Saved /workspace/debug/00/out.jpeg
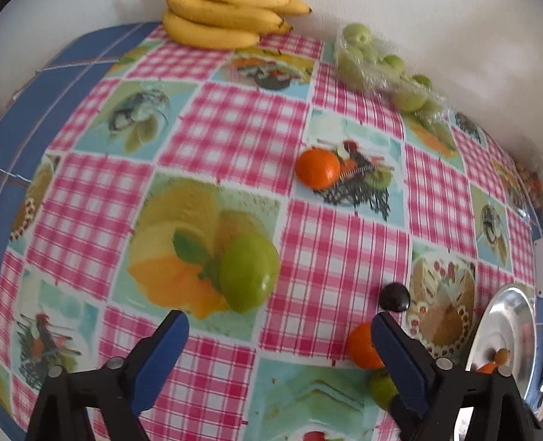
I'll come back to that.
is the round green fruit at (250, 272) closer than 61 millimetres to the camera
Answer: no
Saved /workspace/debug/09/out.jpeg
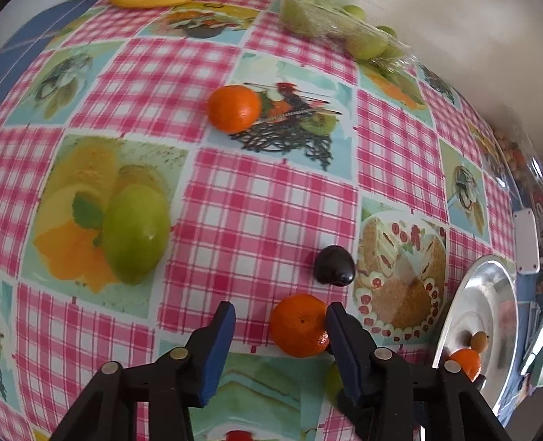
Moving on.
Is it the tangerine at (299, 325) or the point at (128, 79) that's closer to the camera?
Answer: the tangerine at (299, 325)
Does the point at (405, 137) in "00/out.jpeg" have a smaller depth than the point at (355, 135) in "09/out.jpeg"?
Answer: no
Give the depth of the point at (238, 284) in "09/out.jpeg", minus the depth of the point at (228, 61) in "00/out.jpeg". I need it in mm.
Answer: -124 millimetres
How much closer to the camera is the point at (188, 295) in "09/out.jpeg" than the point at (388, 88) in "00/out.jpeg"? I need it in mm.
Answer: 115 millimetres
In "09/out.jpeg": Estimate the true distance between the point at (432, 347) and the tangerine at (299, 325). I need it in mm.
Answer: approximately 156 millimetres
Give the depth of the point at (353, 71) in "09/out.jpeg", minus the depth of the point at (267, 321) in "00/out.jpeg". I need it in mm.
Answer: 61 millimetres
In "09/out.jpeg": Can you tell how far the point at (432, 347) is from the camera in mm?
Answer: approximately 164 millimetres
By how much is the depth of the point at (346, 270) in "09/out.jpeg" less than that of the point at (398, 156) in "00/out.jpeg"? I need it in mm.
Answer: 104 millimetres
